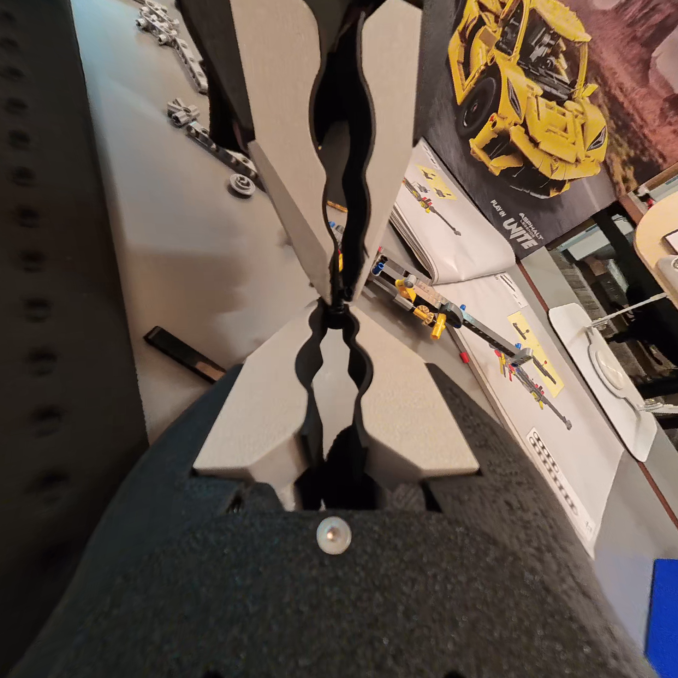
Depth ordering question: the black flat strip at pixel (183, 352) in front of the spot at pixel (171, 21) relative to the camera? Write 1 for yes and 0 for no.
1
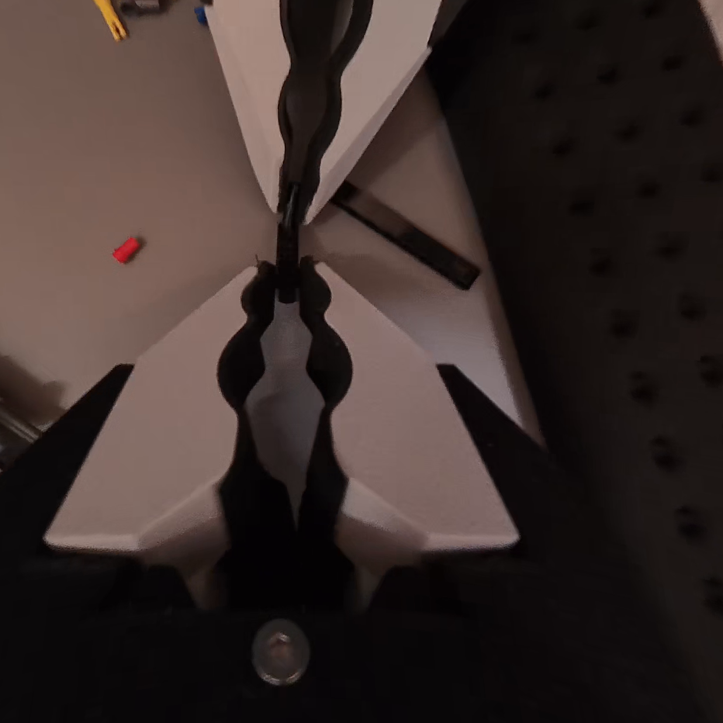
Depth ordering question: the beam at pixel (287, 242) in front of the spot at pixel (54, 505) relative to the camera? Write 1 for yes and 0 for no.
0
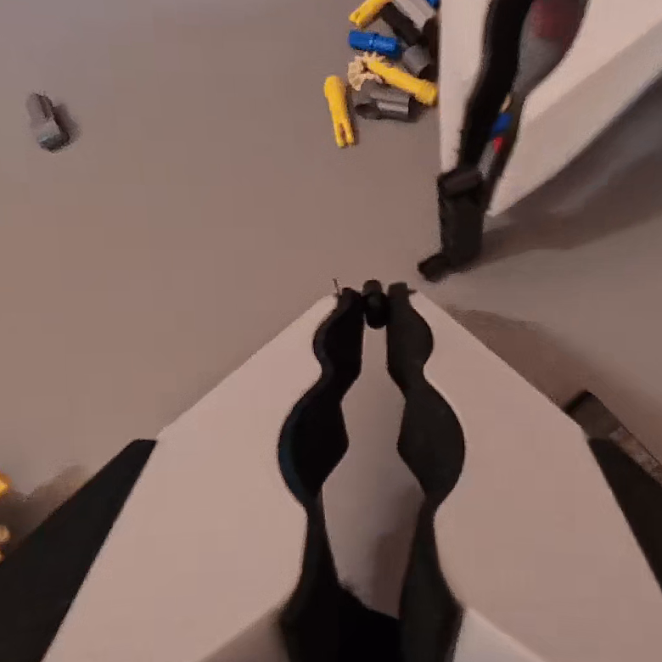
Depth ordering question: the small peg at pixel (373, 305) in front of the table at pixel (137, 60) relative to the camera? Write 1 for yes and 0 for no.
1
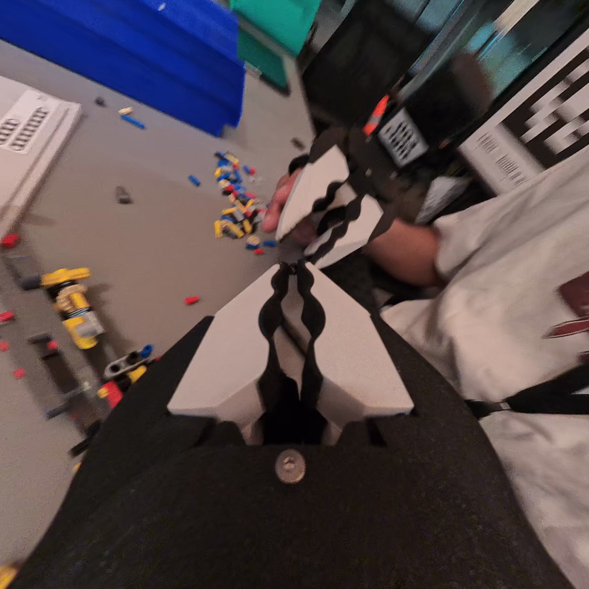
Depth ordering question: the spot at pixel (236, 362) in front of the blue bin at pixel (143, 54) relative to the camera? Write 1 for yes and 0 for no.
1
